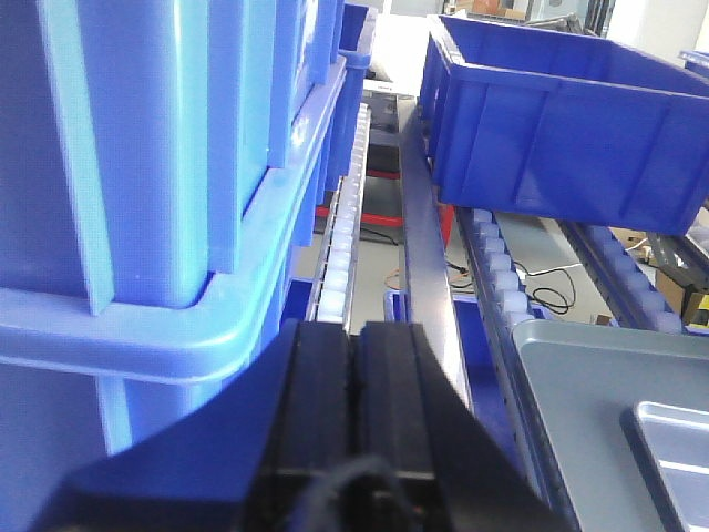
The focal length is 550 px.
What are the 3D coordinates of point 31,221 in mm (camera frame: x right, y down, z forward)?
(-96, -6, 173)

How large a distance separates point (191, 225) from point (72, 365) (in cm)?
5.7

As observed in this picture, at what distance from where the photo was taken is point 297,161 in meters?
0.34

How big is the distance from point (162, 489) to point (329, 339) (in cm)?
5.0

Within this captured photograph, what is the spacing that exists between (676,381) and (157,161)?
0.43m

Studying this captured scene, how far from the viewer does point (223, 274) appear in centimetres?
21.4

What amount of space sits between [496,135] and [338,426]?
59.9cm

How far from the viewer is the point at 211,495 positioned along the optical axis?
0.197 feet

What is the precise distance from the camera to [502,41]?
3.283 ft

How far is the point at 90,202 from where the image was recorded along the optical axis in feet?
0.56

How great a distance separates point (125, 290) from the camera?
0.19m

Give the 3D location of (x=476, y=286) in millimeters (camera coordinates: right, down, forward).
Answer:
(150, 50, 599)

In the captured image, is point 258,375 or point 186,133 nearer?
point 258,375

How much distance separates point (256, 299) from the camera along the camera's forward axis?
0.21 meters

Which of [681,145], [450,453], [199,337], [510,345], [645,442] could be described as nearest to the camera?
[450,453]

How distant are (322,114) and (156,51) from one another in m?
0.29

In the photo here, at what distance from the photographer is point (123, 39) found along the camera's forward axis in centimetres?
15.6

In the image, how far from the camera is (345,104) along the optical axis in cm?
67.8

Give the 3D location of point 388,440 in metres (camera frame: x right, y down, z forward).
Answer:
(0.007, 0.029, 0.079)

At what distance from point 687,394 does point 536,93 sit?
13.42 inches

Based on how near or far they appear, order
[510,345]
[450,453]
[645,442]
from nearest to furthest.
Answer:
[450,453]
[645,442]
[510,345]

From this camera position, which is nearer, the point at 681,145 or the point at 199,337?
the point at 199,337

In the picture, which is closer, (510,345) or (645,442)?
(645,442)
